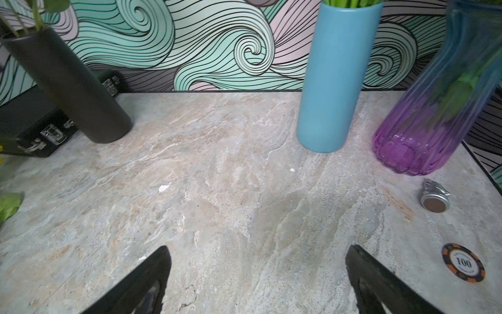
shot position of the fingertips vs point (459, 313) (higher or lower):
higher
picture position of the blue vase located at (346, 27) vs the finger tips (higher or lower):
higher
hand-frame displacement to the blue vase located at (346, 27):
107 millimetres to the right, 121 millimetres up, 193 millimetres forward
